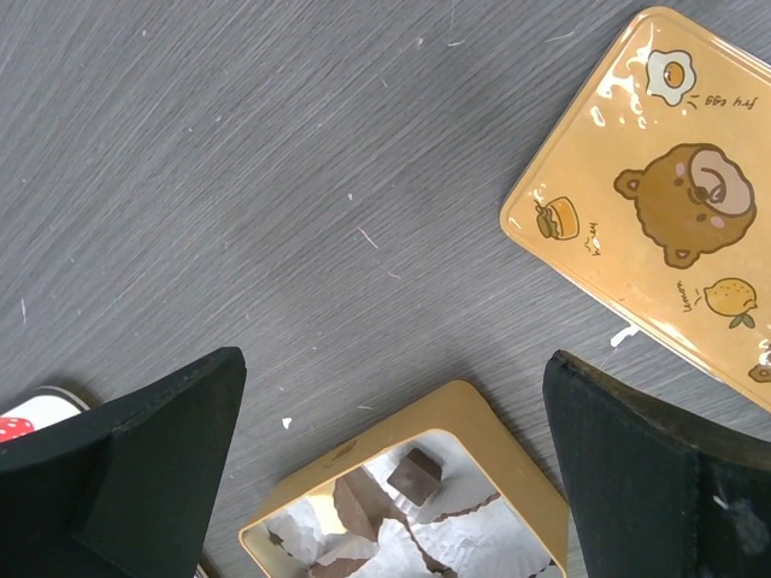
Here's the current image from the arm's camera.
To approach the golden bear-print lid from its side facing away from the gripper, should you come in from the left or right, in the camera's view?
right
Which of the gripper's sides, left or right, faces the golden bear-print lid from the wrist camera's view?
right
